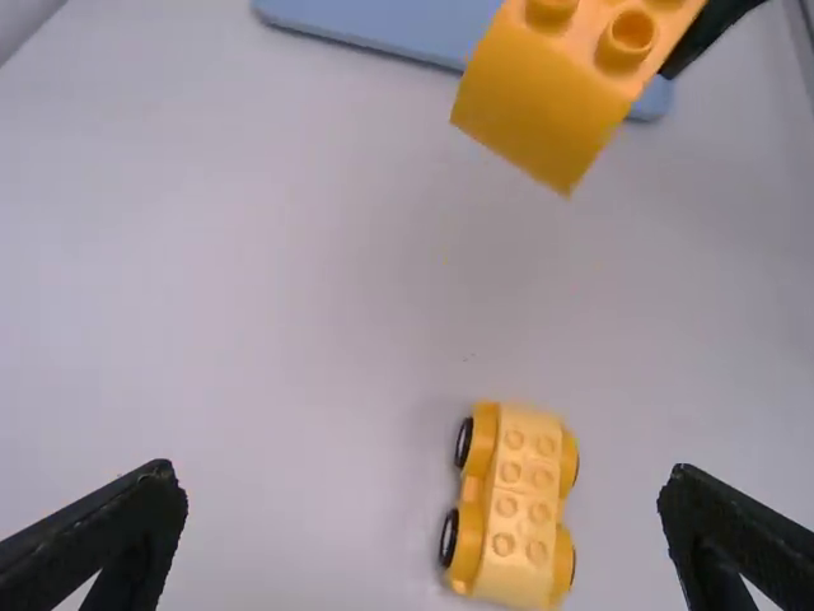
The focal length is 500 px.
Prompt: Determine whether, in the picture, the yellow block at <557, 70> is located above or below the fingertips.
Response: Above

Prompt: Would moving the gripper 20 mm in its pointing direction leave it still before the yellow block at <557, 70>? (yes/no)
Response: Yes

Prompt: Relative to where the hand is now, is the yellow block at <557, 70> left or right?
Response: Right

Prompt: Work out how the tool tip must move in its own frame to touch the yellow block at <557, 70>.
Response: 26 mm to the right, then 72 mm up, then 33 mm forward

